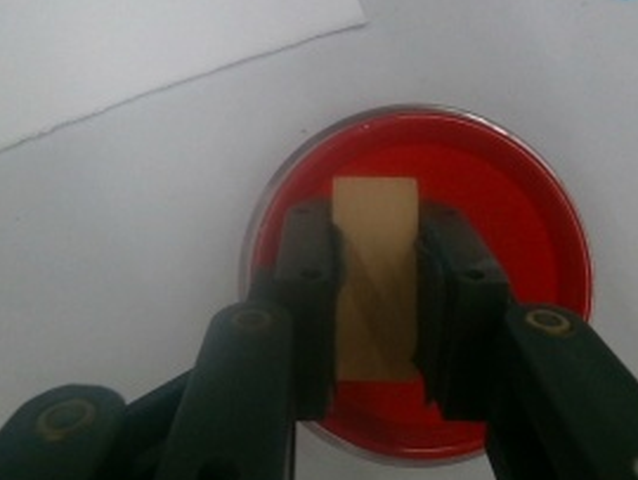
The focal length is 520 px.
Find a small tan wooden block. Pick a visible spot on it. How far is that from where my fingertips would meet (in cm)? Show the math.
Where the fingertips would meet: at (368, 256), depth ≈ 11.2 cm
Small tan wooden block: at (374, 202), depth ≈ 9.3 cm
Forward = object depth − fingertip depth = 9.3 − 11.2 = -1.9 cm
Right of the fingertips ≈ 0.0 cm
Down from the fingertips ≈ -1.1 cm
Total distance = √(forward² + right² + down²) = √((-1.9)² + 0.0² + (-1.1)²) = 2.2 cm
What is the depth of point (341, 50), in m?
0.129
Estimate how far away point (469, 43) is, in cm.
13.2
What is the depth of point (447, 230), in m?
0.087
